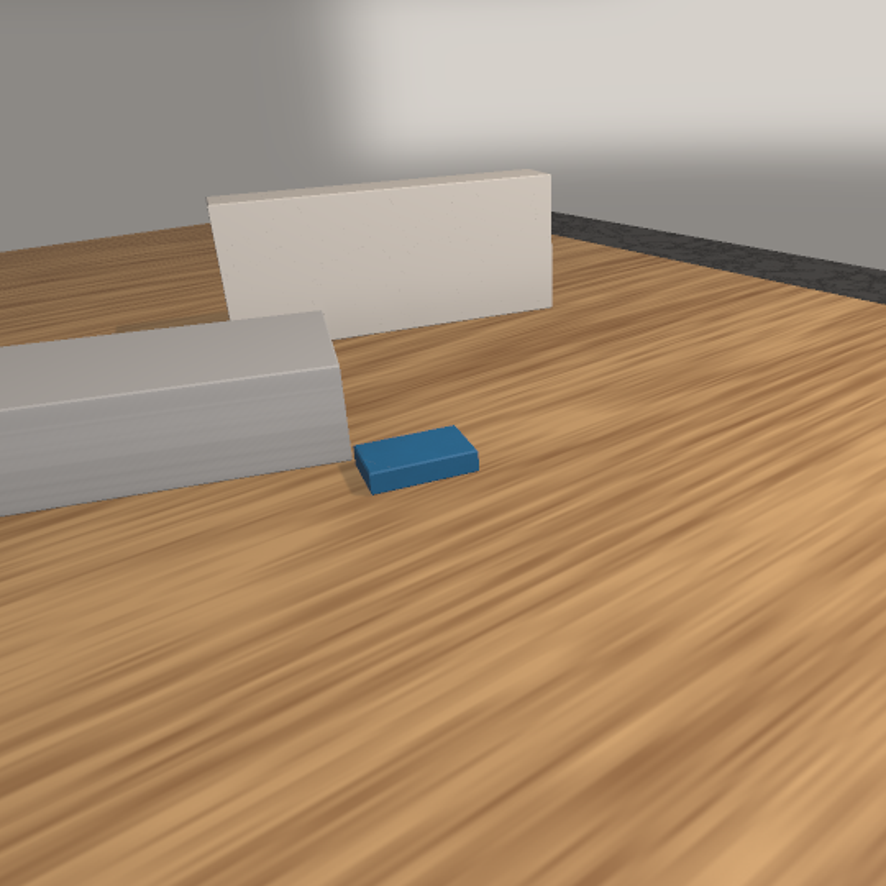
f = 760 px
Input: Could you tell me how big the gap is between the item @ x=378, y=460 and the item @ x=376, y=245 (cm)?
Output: 20
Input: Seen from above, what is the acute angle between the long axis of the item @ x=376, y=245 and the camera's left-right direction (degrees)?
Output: 17
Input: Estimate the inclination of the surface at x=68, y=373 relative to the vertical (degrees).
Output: 90
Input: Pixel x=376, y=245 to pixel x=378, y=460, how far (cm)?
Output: 23
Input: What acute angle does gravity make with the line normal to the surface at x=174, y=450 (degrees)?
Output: 90
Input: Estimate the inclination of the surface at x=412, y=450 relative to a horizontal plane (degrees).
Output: 0
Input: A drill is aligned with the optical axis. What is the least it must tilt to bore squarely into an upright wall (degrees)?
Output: 26
